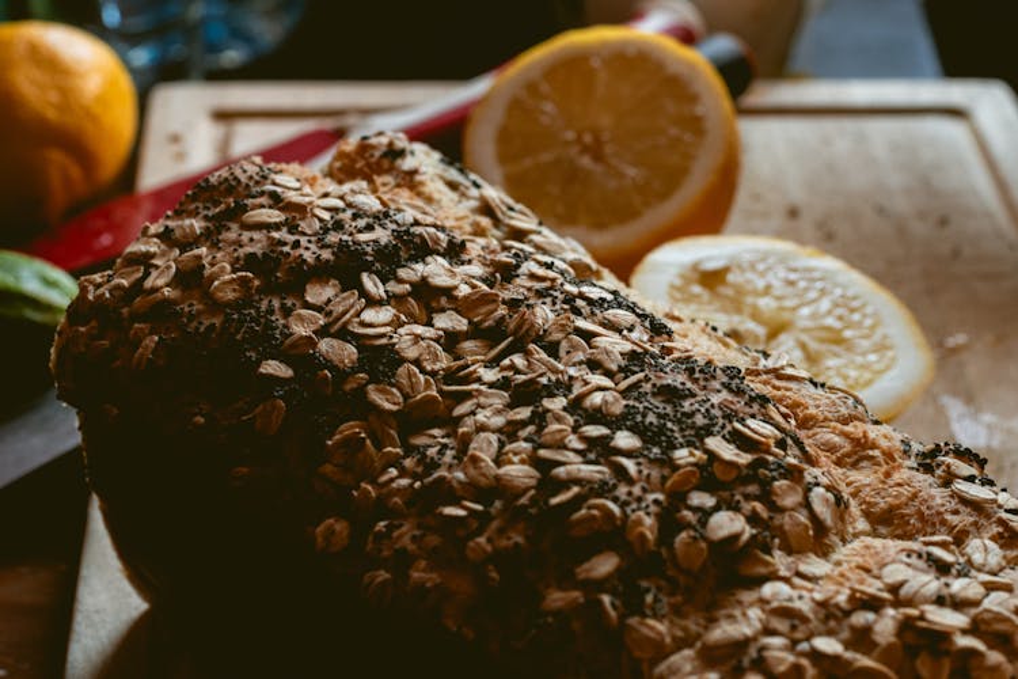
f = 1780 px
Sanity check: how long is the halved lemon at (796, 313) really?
6.3cm
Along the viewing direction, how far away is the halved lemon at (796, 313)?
37.3cm
